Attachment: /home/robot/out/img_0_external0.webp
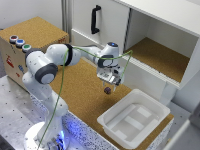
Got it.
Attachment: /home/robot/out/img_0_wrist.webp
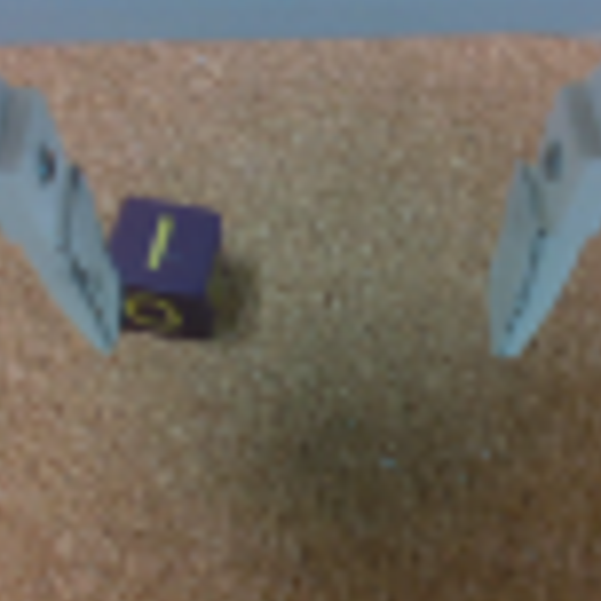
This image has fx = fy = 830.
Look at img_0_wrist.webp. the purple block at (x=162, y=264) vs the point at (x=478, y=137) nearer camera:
the purple block at (x=162, y=264)
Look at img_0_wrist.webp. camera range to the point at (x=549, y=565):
10.7 in
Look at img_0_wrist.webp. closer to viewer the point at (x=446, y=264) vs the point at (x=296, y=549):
the point at (x=296, y=549)
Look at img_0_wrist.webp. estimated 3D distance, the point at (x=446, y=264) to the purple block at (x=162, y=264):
4.4 in
